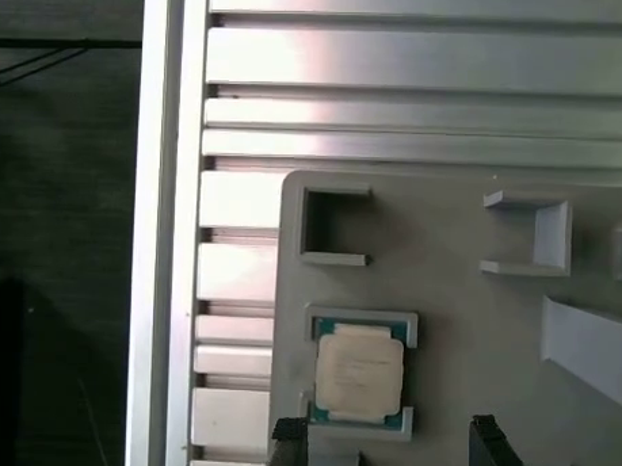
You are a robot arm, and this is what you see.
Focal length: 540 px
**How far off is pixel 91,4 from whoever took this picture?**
about 1.226 meters

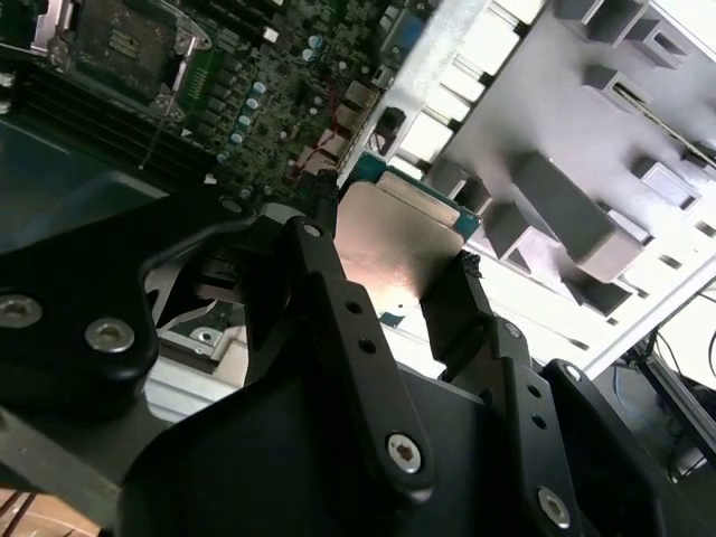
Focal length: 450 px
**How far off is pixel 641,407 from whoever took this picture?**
about 1.816 meters

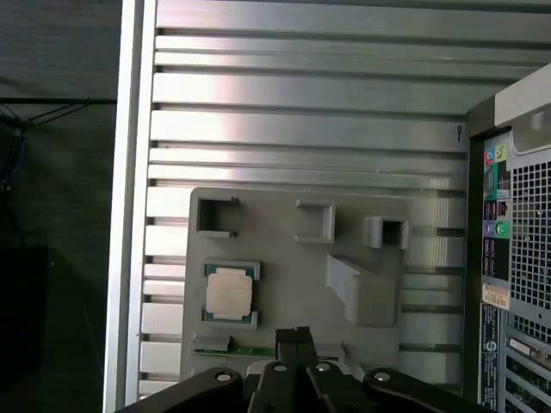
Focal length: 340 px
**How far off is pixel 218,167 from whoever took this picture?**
about 0.354 meters

